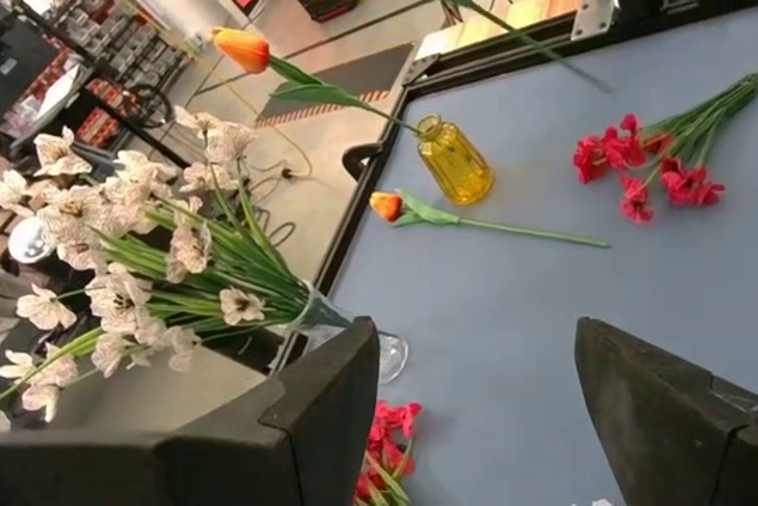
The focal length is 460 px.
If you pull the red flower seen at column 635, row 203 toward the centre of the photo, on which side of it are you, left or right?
Left
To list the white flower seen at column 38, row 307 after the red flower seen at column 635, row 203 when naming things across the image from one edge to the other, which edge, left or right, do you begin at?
Right
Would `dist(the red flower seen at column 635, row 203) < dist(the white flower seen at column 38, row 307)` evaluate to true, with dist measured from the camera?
No
